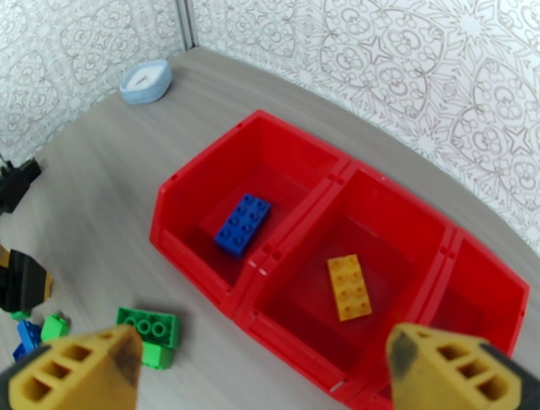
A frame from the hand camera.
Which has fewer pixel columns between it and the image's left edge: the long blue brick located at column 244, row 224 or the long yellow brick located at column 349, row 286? the long blue brick
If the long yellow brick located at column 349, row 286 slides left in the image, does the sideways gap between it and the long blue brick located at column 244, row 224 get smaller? yes
